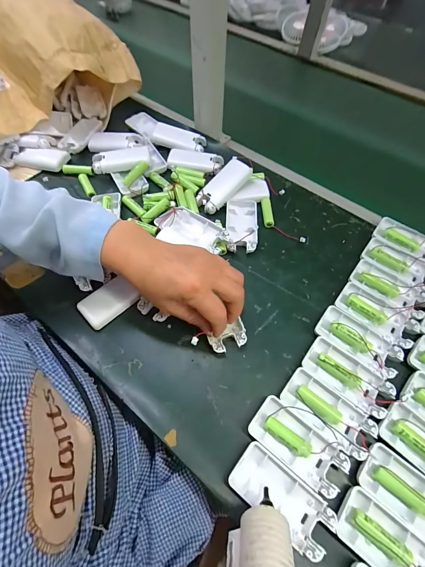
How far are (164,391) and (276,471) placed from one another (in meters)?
0.138

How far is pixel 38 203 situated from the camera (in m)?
0.286

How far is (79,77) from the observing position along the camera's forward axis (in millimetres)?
545

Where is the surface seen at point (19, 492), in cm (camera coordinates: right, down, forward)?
(-12.4, 13.5, 18.3)

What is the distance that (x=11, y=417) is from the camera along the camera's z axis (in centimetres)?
19.8

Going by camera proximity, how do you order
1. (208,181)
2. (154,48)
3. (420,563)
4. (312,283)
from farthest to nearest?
1. (154,48)
2. (208,181)
3. (312,283)
4. (420,563)

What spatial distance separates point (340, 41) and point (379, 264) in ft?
2.212

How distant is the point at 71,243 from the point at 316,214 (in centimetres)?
34.6

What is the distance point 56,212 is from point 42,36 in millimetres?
346

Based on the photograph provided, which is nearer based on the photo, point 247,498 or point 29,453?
point 29,453

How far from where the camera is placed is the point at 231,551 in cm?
22.1

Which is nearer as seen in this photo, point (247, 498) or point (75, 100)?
point (247, 498)

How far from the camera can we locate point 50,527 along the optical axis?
0.203m

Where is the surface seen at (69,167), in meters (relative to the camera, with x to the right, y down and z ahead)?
(-0.236, -0.191, 0.468)

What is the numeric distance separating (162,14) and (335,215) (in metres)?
0.866

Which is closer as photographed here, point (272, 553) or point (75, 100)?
point (272, 553)

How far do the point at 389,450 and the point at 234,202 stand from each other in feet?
1.180

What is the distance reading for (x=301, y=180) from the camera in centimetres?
47.4

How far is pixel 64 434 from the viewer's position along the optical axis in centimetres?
25.0

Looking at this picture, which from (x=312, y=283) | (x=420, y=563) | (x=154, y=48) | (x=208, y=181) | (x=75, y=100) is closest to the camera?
(x=420, y=563)

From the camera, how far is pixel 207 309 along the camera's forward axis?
0.278m

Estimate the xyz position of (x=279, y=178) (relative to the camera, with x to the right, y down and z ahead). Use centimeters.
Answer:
(11.5, -18.0, 48.4)

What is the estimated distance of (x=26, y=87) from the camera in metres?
0.479
